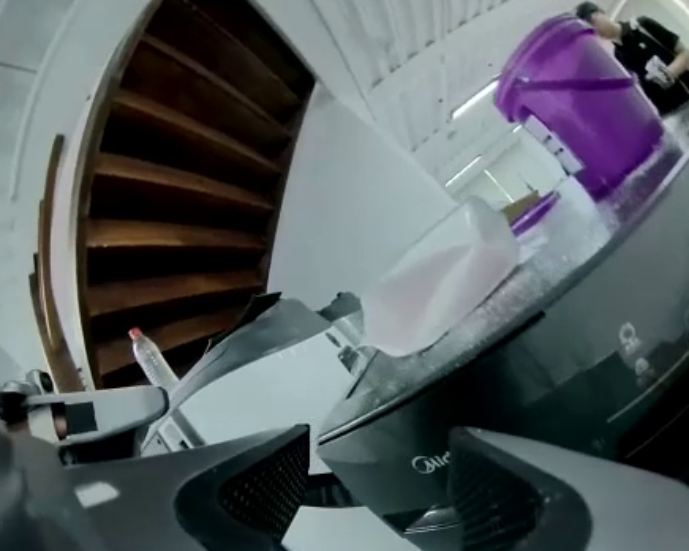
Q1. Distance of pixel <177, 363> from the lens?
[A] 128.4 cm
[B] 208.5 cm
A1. A

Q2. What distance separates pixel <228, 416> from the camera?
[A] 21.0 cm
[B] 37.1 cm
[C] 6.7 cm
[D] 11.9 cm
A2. B

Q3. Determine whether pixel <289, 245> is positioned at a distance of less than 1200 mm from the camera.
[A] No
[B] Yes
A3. A

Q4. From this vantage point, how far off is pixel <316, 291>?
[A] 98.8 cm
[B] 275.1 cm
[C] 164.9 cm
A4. C

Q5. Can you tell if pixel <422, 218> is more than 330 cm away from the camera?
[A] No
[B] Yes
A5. A

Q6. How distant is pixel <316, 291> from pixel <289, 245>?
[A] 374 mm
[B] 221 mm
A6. A

